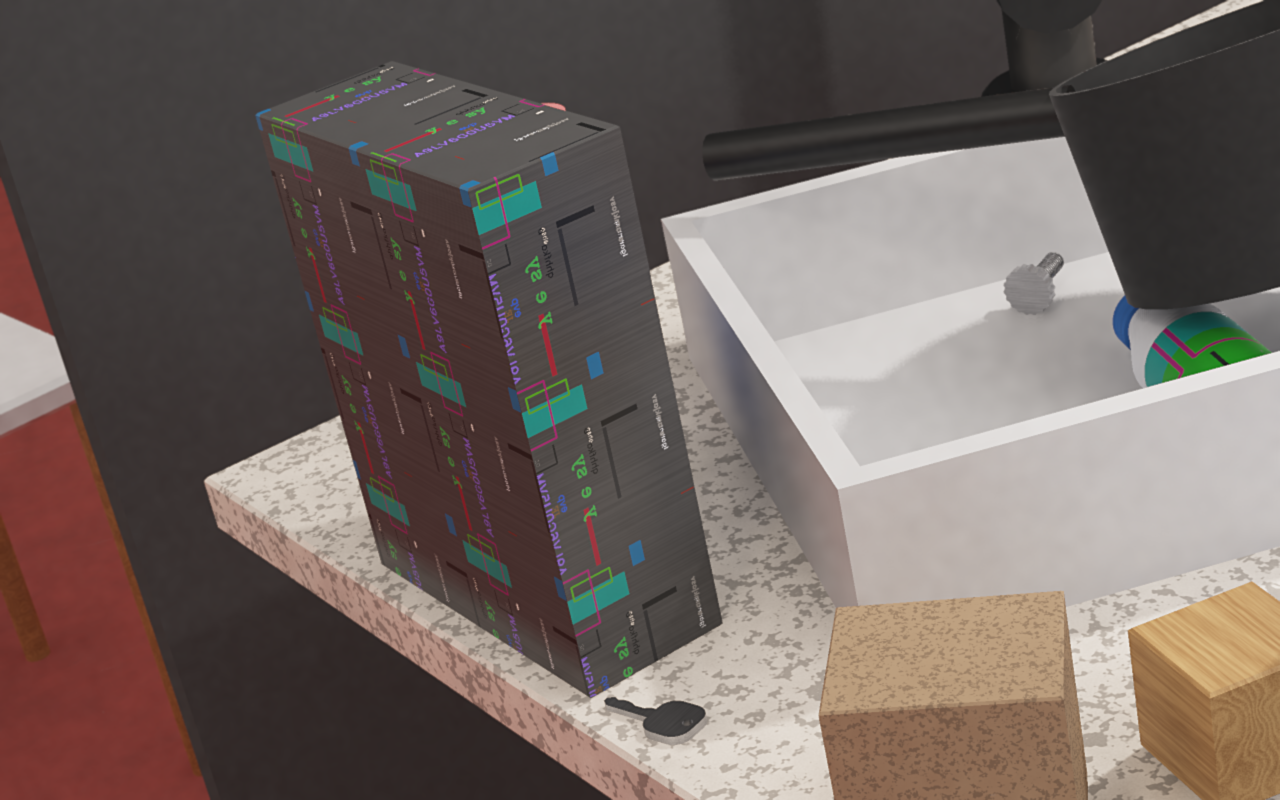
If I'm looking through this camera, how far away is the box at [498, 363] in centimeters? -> Around 80.8 centimetres
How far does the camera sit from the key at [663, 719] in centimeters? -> Around 83.5 centimetres
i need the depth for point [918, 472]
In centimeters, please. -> Around 82.1 centimetres
